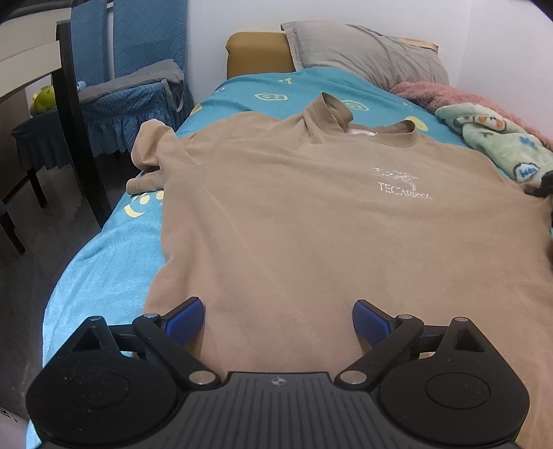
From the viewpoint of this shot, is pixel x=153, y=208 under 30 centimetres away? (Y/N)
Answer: Y
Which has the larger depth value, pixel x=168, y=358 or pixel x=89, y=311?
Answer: It's pixel x=89, y=311.
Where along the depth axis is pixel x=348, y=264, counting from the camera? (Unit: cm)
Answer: 17.1 centimetres, roughly.
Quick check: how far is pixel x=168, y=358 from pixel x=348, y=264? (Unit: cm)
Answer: 13.4 centimetres or so.
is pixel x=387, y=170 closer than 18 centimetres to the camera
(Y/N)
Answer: N
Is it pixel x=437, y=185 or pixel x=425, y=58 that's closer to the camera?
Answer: The closer one is pixel x=437, y=185.
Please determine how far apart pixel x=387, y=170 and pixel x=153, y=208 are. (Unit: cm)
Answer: It comes to 25.2 centimetres.
